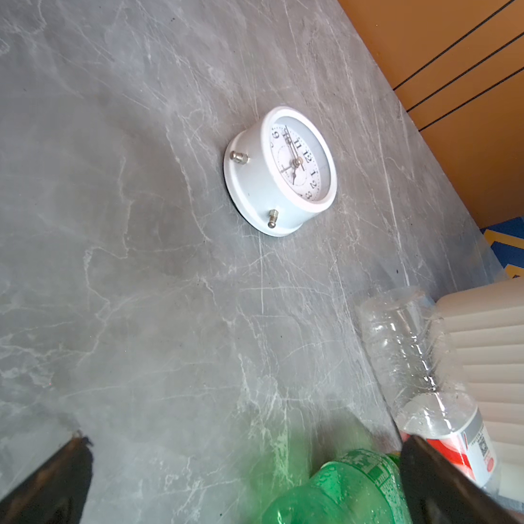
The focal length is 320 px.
**Question:** In the camera view, which side of the green bottle at x=340, y=519, right or left, faces away from the gripper?
**Answer:** right

**Question:** From the camera's perspective, if the gripper moves sideways to knock the green bottle at x=340, y=519 aside, is the gripper side farthest from the green bottle at x=340, y=519 its right or left?
**Answer:** left

